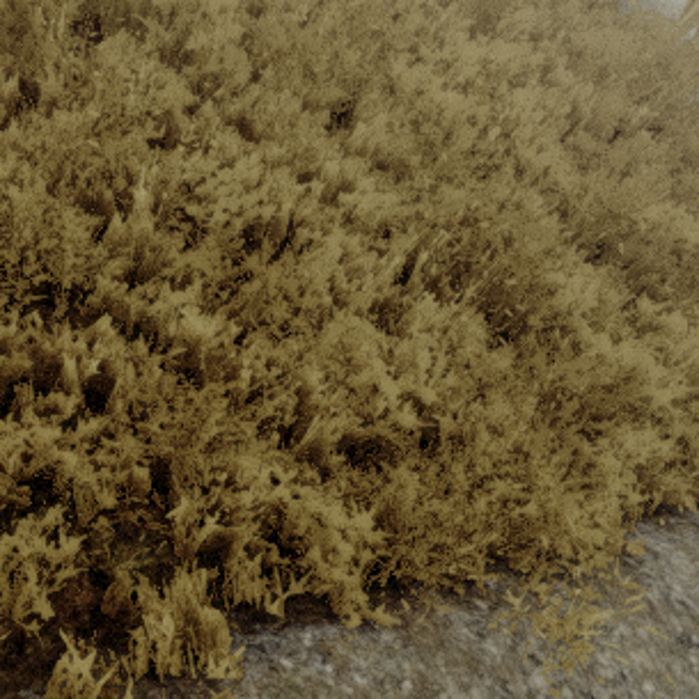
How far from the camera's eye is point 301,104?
476 cm

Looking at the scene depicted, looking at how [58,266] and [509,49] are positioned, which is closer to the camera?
[58,266]

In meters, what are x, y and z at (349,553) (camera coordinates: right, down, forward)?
(-0.02, 0.83, 3.03)

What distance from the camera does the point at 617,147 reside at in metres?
6.53

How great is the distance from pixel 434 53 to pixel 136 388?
439cm

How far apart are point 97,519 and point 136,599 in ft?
1.30

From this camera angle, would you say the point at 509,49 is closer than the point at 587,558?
No

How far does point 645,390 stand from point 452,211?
150 centimetres

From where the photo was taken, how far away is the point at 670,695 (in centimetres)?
341

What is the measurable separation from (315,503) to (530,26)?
552 centimetres

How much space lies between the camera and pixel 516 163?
6059 mm

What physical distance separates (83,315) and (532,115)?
418cm

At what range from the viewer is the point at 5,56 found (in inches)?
154

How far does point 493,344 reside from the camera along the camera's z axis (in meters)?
4.99

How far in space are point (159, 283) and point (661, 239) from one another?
3926 millimetres

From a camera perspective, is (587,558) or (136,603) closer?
(136,603)

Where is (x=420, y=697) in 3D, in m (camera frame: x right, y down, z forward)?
(0.24, 1.31, 2.85)

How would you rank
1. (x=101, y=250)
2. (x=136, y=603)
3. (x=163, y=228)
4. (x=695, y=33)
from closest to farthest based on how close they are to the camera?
(x=136, y=603)
(x=101, y=250)
(x=163, y=228)
(x=695, y=33)

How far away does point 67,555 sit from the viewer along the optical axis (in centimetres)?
283

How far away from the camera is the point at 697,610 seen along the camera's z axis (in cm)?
379

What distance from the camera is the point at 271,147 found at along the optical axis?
4.51 metres

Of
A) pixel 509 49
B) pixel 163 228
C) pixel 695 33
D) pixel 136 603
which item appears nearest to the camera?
pixel 136 603

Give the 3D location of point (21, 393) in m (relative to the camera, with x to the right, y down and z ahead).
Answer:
(-1.41, 0.19, 2.96)
